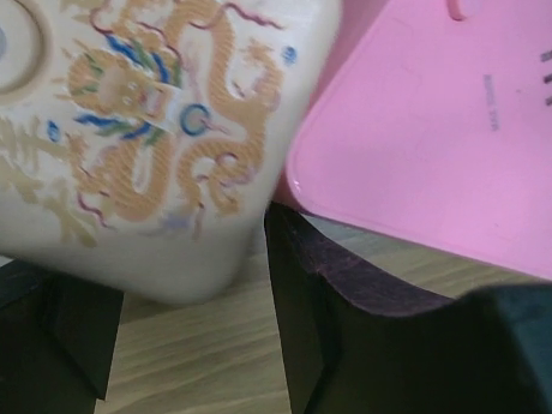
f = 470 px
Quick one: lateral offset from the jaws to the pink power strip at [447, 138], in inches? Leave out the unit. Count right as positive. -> 2.7
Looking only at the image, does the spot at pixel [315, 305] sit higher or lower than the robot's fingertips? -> lower
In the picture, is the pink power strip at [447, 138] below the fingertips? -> no
